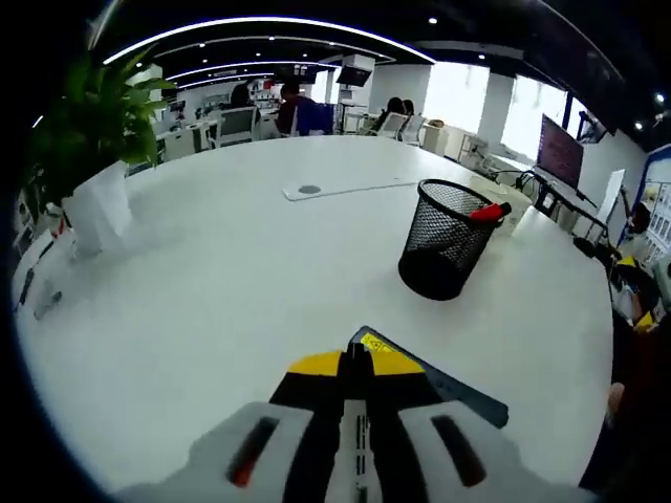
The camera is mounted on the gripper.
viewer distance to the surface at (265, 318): 0.128 m.
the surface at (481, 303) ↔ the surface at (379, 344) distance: 0.095 m.
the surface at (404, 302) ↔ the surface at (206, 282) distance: 0.142 m.
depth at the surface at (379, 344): 0.125 m.
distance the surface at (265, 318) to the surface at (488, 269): 0.186 m.
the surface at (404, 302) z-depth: 0.147 m.
